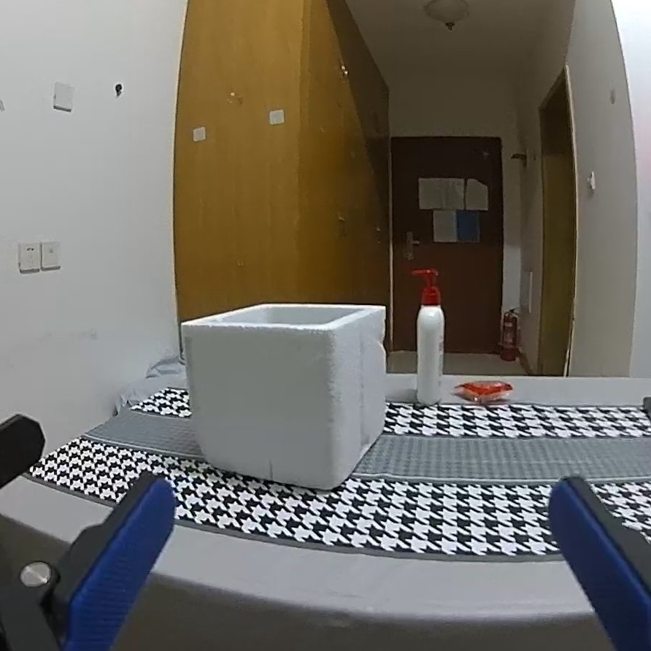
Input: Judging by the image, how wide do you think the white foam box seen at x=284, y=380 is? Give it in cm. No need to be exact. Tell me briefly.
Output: About 22 cm.
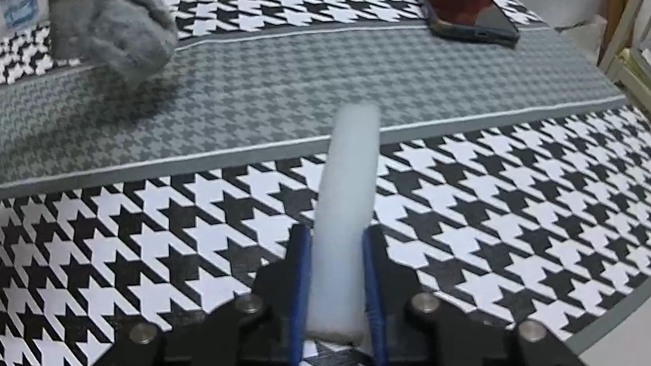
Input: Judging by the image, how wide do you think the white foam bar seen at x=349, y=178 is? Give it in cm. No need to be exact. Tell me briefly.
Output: About 2 cm.
